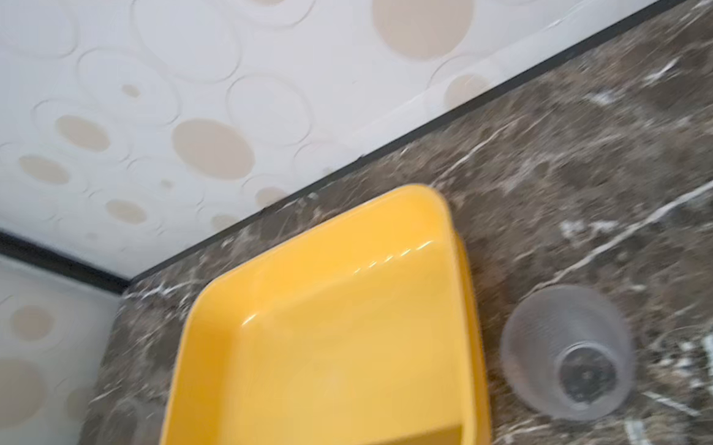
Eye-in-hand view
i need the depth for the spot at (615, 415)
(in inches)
~9.8in
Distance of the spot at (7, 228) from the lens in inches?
~30.7in
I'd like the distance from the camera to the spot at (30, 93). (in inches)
~22.3in
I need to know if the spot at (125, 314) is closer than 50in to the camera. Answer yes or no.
yes
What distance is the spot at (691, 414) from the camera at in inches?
~8.7in
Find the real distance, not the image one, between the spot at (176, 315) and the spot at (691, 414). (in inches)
~26.3in
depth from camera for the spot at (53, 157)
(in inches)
~25.4in
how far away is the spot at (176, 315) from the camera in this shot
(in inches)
~26.7in
